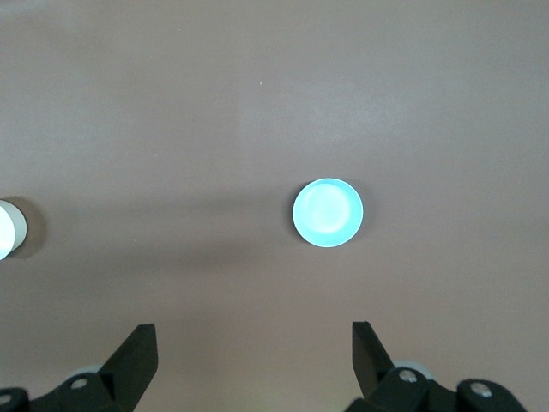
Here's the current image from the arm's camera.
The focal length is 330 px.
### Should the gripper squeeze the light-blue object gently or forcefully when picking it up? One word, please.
Gently

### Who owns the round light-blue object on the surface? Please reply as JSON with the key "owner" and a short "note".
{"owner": null, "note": "The photo can't show who owns it."}

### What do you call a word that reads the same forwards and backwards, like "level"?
A word that reads the same in both directions is called a palindrome.

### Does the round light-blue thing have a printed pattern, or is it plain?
Plain, no printed pattern

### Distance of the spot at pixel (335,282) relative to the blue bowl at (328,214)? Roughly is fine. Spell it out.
Five inches

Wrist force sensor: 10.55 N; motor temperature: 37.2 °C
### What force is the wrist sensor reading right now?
10.55 N

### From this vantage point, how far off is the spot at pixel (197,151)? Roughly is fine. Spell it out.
Twenty-four inches

